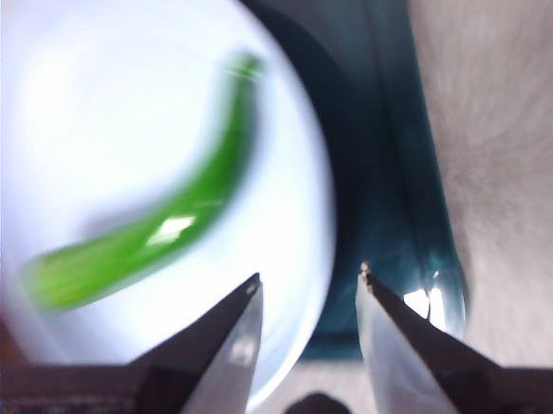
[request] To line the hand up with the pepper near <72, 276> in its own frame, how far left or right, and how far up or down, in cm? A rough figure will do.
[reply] left 11 centimetres and down 3 centimetres
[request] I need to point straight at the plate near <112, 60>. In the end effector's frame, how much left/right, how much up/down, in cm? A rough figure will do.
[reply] left 9 centimetres and up 6 centimetres
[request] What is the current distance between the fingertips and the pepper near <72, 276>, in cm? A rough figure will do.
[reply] 13 centimetres
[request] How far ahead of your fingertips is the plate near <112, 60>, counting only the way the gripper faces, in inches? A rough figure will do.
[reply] 4 inches
